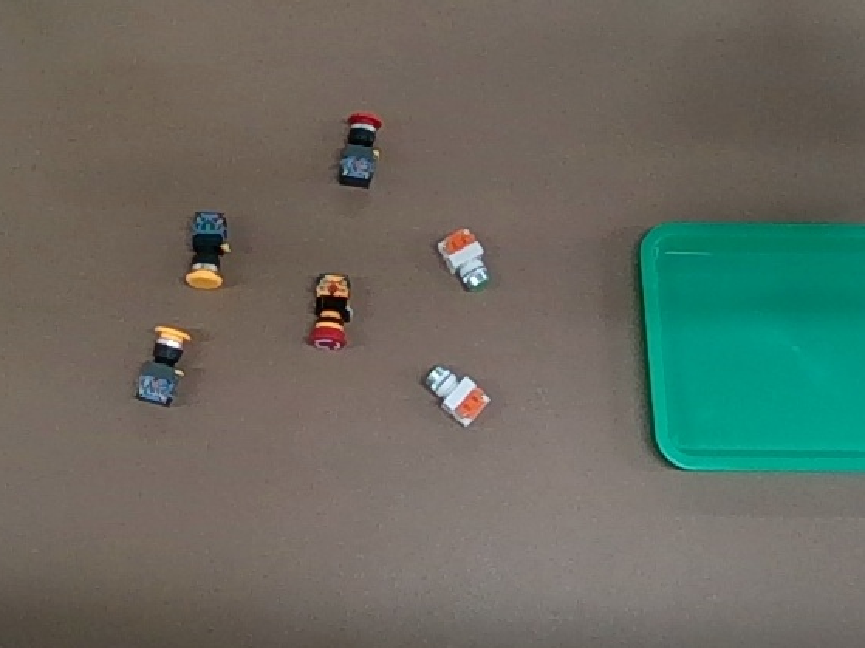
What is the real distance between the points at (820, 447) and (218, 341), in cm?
63.5
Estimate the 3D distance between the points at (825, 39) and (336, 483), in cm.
77.5
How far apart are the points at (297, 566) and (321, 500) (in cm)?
6.9
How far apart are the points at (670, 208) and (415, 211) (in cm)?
28.5
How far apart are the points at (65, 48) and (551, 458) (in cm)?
72.3
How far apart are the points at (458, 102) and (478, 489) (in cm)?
43.9
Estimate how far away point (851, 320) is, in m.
1.083
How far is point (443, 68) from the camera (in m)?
1.184
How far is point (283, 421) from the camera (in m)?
1.050
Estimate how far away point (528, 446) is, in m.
1.043
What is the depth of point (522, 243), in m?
1.118
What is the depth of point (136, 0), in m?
1.211
